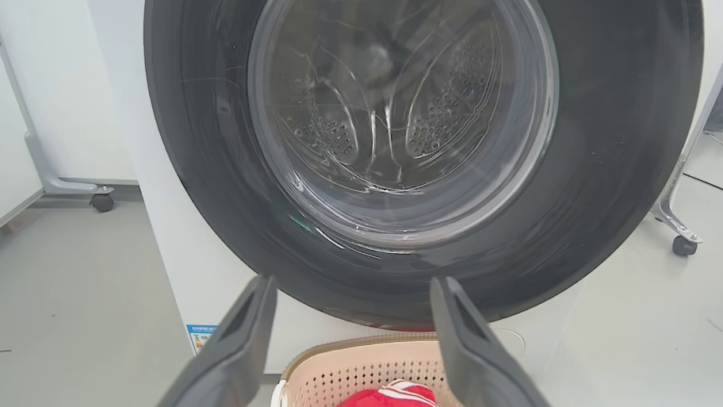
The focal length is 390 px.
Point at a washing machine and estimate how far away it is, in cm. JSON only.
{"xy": [404, 108], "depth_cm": 44.7}
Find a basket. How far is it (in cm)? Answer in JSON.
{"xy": [341, 367], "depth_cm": 55.4}
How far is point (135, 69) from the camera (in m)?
0.384
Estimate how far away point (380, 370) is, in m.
0.572
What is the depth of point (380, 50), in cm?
41.1
